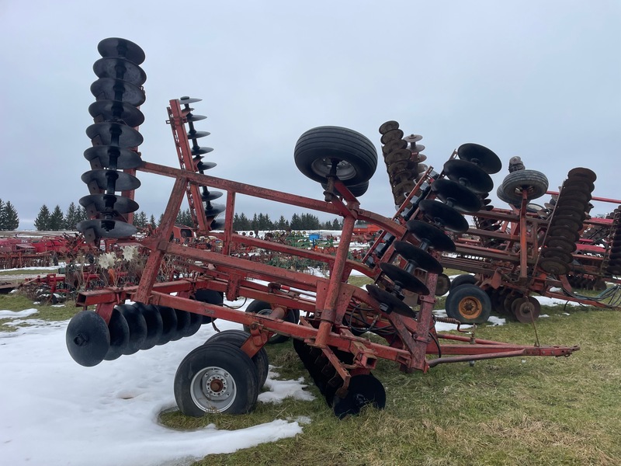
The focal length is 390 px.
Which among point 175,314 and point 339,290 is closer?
point 339,290

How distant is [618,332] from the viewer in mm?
6344

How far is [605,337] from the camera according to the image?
603 centimetres

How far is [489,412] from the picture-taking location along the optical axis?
3.29 meters

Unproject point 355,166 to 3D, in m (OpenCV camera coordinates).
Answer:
(0.41, -0.61, 3.60)

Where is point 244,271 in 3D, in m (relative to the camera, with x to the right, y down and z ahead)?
(-0.67, 0.39, 4.00)

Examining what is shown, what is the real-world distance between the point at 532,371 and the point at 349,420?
250cm

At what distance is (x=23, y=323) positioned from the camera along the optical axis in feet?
23.9

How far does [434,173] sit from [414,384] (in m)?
2.35

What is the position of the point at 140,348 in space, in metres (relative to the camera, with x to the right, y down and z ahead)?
(-1.76, 1.20, 4.05)

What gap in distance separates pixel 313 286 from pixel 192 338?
2.79m

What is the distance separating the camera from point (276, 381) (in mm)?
4219

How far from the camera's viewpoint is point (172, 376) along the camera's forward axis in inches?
172

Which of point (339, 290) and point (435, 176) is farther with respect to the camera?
point (435, 176)

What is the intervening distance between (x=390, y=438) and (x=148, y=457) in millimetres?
1666

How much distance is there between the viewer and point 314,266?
743 inches

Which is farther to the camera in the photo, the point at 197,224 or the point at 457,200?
the point at 197,224

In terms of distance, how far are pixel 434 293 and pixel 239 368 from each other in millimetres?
1938

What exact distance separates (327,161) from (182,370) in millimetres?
2308

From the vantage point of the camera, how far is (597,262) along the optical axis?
1090 cm

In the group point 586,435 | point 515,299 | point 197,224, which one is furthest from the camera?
point 515,299

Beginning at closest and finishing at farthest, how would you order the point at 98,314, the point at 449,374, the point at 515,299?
the point at 98,314
the point at 449,374
the point at 515,299

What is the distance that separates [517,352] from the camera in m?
4.17
